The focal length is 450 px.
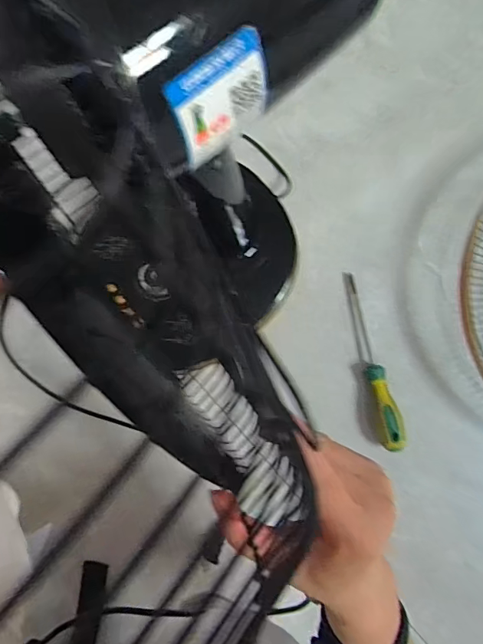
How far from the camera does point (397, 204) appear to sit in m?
0.604

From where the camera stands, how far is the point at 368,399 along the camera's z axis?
0.594m

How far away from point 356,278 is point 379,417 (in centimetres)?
18.6

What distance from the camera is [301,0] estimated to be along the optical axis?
215mm

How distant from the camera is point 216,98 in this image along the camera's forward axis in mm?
187

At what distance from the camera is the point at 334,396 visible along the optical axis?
0.603 meters

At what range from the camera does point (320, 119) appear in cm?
65.5

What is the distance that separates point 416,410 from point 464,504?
0.449 ft

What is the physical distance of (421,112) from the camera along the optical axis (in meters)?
0.612

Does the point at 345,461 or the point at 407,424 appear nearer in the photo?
the point at 345,461

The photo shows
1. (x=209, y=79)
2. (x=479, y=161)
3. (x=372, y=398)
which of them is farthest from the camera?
(x=479, y=161)

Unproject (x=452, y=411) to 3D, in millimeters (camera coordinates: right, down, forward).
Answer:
(284, 120, 609)

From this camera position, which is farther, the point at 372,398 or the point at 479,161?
the point at 479,161

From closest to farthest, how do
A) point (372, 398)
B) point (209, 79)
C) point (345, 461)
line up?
point (209, 79)
point (345, 461)
point (372, 398)

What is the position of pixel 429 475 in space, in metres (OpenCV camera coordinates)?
(0.251, 0.205, 0.602)

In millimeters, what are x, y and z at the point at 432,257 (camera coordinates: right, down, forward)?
(280, -95, 665)

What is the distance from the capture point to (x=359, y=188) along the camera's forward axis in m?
0.607

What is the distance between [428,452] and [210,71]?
56.8 centimetres

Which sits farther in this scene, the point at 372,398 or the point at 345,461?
the point at 372,398

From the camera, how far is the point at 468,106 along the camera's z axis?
667 millimetres

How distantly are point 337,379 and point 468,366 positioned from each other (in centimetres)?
18.1

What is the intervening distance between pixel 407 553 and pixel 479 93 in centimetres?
64.9

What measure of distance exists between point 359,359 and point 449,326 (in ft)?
0.442
